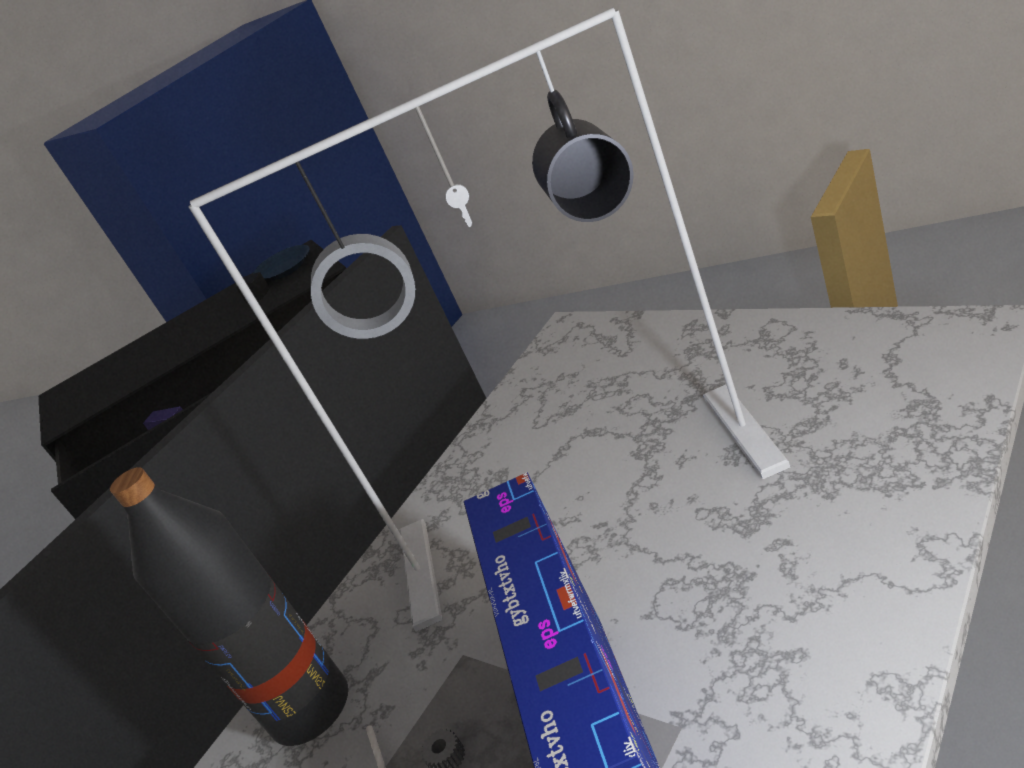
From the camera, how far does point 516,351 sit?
310.6cm

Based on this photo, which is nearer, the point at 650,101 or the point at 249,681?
the point at 249,681

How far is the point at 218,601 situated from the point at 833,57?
238.8cm

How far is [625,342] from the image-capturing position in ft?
4.025

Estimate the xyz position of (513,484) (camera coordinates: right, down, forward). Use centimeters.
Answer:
(0.1, 8.2, 75.0)

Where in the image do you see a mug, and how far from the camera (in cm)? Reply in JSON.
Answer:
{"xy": [581, 167], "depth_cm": 85.0}

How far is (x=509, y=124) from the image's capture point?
9.674 ft

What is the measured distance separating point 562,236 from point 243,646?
249.8 cm

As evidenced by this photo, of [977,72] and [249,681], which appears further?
[977,72]

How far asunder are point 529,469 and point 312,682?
0.354 metres

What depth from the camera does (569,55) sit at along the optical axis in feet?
9.047

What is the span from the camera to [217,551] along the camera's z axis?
77.2 centimetres

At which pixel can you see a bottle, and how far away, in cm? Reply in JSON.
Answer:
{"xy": [230, 611], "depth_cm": 78.7}

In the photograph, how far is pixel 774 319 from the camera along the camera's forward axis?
1141mm

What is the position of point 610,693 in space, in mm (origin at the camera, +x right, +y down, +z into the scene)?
(59, 186, 553)

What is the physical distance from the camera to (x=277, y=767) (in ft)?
2.834

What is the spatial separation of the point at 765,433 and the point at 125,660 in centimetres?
78.7

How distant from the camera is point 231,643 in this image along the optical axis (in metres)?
0.799

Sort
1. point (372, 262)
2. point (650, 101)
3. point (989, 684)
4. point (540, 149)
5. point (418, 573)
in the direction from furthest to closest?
point (650, 101) > point (989, 684) > point (372, 262) > point (418, 573) > point (540, 149)
